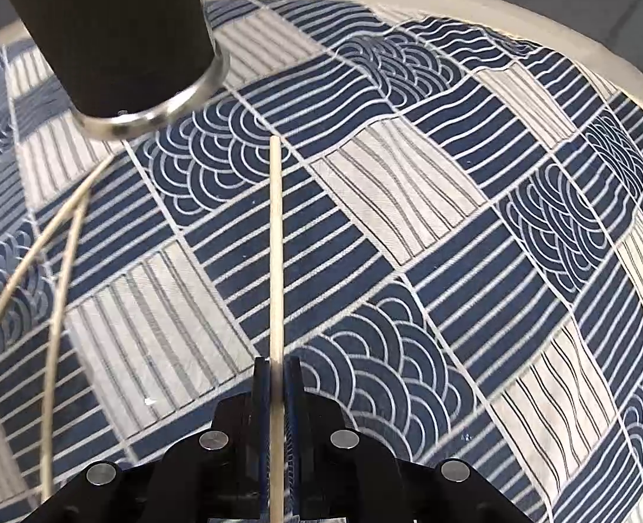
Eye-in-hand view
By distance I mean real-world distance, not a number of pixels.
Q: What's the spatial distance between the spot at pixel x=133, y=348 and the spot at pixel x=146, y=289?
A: 2.9 centimeters
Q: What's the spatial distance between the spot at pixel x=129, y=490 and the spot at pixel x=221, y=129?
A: 18.7 centimeters
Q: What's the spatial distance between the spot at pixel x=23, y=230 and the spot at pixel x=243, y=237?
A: 14.2 centimeters
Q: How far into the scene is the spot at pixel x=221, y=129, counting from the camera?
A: 19.5 centimeters
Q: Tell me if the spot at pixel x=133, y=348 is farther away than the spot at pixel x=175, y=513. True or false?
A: True
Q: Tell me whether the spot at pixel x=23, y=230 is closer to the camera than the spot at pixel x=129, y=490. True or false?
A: False
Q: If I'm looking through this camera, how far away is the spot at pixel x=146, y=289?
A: 15.8 centimeters
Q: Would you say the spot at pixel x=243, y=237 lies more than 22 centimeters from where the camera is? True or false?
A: False
